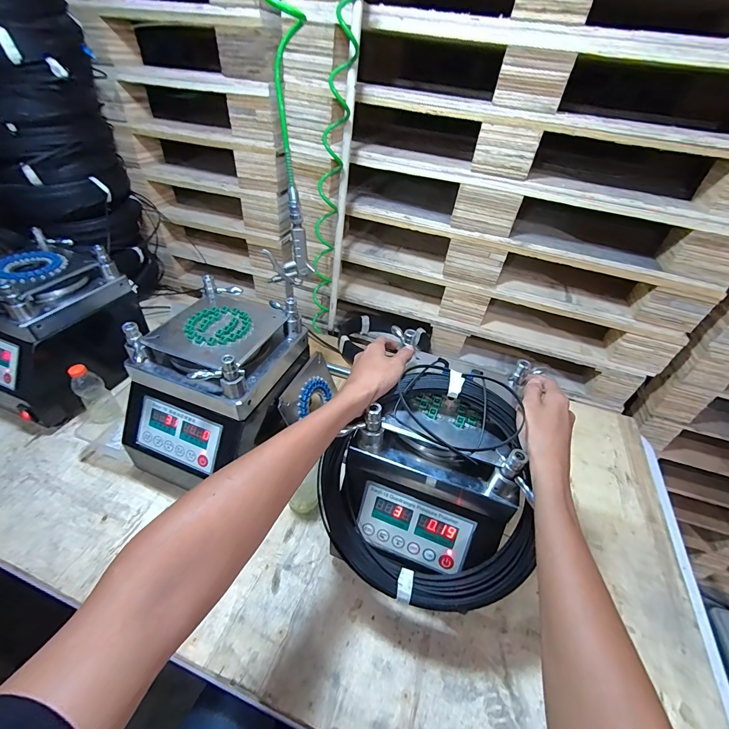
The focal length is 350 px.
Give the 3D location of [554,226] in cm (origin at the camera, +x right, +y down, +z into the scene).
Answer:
(52.5, -38.1, 96.2)

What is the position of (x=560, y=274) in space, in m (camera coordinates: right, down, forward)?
(0.529, -0.244, 0.942)

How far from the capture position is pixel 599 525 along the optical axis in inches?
25.64

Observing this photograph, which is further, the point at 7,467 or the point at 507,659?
the point at 7,467

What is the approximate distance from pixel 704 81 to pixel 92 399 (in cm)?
163.6

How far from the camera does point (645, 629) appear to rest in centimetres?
53.2

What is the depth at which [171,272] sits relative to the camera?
1254mm

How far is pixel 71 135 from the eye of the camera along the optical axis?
2.728ft

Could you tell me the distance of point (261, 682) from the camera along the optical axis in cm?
45.9

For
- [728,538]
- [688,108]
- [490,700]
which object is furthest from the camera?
[728,538]

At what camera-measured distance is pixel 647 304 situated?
792mm

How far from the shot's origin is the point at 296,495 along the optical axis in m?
0.65

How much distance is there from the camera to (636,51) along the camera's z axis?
1.865 ft

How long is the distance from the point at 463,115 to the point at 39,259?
90.2 cm

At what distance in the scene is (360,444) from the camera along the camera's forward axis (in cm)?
47.3

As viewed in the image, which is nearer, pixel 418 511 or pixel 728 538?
pixel 418 511

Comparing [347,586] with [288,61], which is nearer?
[347,586]

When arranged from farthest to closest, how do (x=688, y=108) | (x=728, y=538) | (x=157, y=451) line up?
(x=728, y=538), (x=688, y=108), (x=157, y=451)

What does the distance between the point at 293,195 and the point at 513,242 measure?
0.52m

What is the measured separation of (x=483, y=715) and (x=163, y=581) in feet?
1.55

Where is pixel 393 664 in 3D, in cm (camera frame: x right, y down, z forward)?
(4.0, 41.6, 48.2)

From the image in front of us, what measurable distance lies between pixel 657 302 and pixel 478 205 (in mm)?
456
